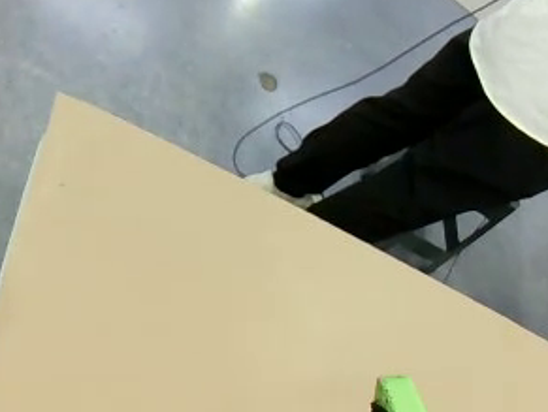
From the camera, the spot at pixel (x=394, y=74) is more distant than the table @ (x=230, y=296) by 2197mm.
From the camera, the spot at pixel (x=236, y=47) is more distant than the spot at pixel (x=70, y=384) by 1709mm.
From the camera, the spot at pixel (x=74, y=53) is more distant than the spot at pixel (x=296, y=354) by 1120mm.
